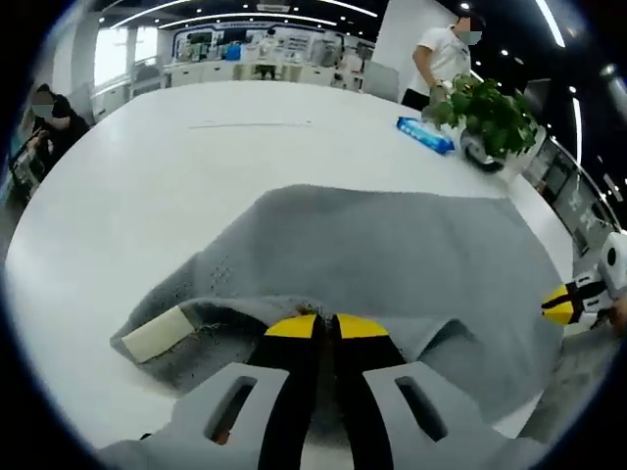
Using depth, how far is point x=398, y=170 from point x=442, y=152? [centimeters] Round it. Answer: 26
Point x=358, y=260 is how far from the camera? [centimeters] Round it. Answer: 17
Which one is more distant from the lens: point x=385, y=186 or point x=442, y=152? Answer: point x=442, y=152
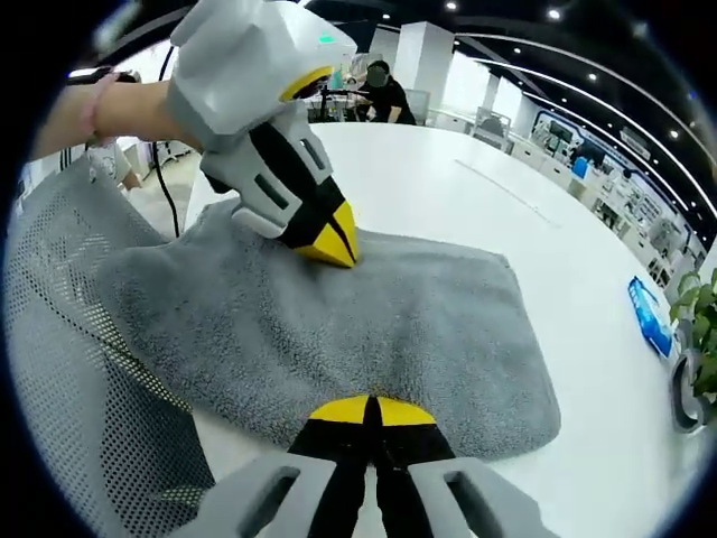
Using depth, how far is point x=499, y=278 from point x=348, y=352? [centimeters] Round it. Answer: 15
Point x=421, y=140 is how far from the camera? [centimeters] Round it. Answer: 63
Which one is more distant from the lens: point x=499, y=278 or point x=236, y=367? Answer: point x=499, y=278
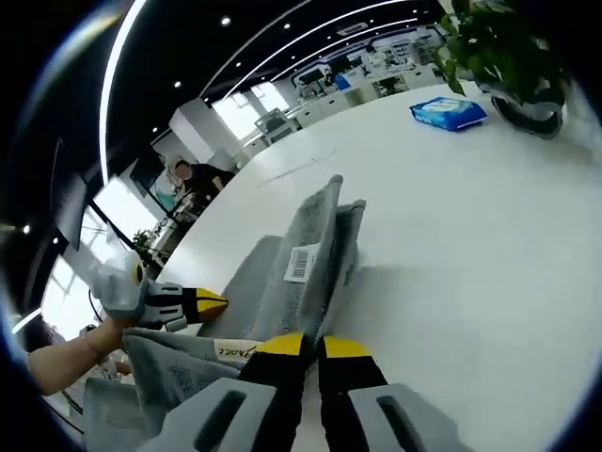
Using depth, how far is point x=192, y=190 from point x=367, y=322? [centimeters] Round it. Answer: 221
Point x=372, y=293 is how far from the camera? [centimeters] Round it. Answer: 16
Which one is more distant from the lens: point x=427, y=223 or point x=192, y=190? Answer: point x=192, y=190
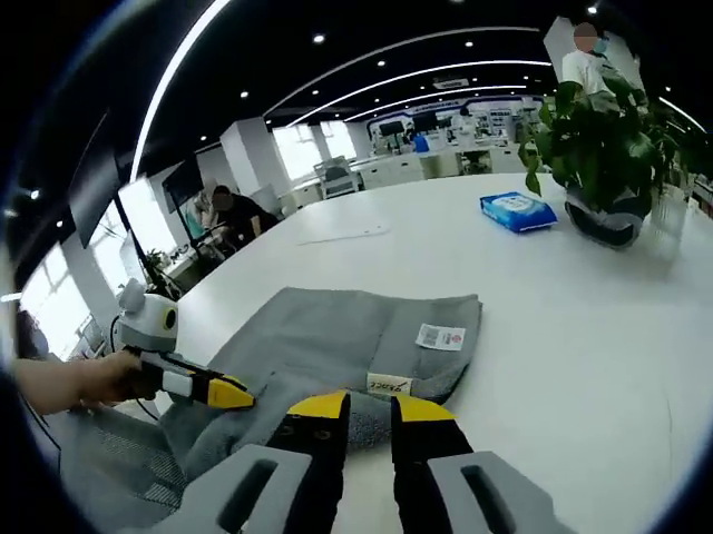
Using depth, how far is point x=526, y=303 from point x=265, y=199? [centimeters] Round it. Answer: 255
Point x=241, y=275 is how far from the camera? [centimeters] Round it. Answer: 64
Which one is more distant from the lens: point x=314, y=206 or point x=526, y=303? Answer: point x=314, y=206
